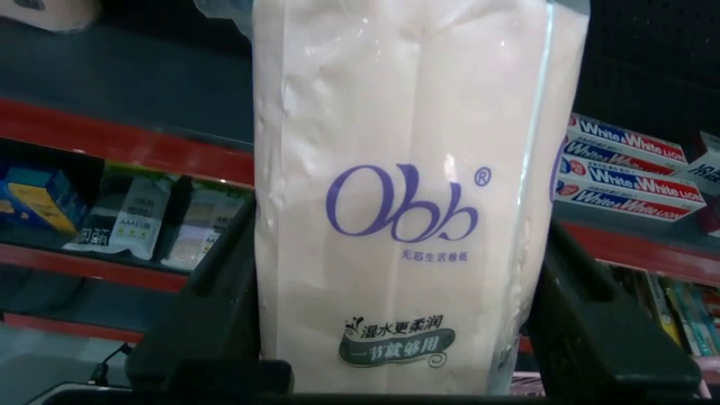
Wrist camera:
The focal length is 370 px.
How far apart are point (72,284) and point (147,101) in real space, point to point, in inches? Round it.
34 in
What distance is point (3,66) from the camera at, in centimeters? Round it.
36 cm
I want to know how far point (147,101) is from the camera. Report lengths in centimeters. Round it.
38 cm
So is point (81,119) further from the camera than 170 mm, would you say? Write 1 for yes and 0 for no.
1
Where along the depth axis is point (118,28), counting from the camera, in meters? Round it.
0.43 m
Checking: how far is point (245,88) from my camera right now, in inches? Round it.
17 in
